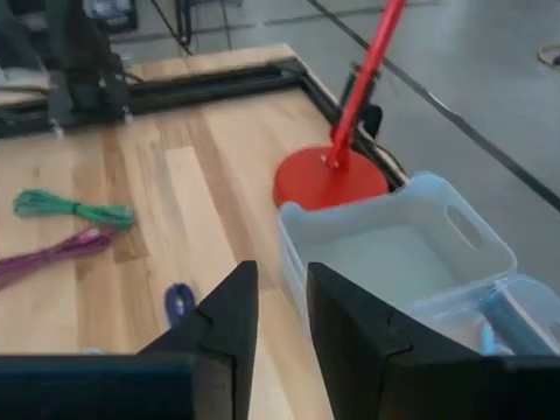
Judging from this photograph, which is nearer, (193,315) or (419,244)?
(193,315)

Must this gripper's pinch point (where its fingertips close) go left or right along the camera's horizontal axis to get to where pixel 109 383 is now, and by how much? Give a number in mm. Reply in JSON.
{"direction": "left", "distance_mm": 17}

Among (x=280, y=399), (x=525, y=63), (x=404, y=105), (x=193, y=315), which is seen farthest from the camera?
(x=525, y=63)

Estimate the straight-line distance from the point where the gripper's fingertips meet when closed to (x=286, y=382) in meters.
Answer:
0.273

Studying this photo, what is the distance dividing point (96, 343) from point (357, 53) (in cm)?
292.2

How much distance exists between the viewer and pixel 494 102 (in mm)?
2512

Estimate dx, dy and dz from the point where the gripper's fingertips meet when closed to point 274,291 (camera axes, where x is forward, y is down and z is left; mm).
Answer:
(301, 67, 7)

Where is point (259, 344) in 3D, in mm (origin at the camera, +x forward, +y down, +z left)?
(367, 130, 20)

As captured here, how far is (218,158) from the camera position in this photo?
0.552 meters

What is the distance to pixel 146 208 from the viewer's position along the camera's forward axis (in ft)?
1.555

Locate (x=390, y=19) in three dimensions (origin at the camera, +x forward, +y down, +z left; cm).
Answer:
(40.0, -19.4, -11.1)

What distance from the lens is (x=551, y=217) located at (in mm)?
1845

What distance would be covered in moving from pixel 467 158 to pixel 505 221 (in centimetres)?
44.0

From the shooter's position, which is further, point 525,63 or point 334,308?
point 525,63

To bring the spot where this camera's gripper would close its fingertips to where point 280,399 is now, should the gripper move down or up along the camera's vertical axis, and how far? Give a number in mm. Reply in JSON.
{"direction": "down", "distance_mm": 147}

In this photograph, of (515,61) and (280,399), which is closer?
(280,399)

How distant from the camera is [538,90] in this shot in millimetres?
2650

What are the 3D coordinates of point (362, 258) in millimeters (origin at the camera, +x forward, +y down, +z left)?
(444, 55, -92)

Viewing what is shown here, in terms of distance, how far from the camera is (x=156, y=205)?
47.9cm

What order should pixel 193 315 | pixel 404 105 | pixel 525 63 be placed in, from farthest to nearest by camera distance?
pixel 525 63 → pixel 404 105 → pixel 193 315

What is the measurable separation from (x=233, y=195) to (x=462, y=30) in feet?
11.394

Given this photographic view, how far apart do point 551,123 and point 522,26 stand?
1469mm

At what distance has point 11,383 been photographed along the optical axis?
1.34 inches

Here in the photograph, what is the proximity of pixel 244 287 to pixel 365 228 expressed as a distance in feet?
1.272

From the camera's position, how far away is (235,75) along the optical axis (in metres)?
0.688

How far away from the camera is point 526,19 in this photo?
347.4cm

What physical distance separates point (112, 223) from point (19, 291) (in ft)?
0.394
